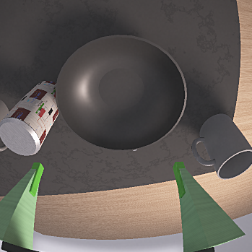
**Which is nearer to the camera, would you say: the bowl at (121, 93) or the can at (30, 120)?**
The can.

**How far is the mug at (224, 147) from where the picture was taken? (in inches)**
8.8 in.

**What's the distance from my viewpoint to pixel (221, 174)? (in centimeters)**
25.1 cm.

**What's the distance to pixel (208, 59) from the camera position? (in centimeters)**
21.5 cm.

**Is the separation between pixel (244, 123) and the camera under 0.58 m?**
No.

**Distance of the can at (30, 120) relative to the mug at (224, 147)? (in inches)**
11.6 in.

